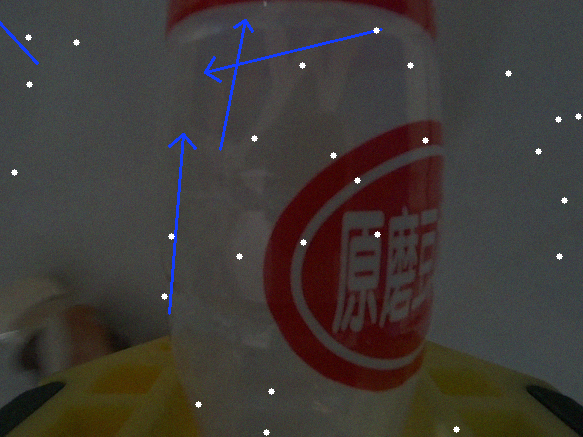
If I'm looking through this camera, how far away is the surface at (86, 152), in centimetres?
17.9
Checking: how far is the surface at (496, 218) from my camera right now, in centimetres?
17.1
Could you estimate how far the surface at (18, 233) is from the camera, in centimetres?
18.6
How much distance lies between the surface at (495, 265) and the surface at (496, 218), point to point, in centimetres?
2.3
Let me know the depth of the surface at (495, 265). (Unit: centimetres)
17.3
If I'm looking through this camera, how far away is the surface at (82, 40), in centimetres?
17.4
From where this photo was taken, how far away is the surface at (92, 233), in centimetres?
18.3
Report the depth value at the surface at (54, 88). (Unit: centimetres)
17.7
